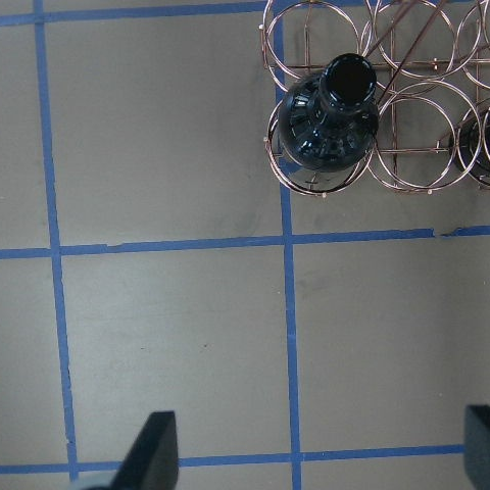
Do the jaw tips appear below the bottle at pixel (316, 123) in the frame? Yes.
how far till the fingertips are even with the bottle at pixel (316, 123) 15 cm.
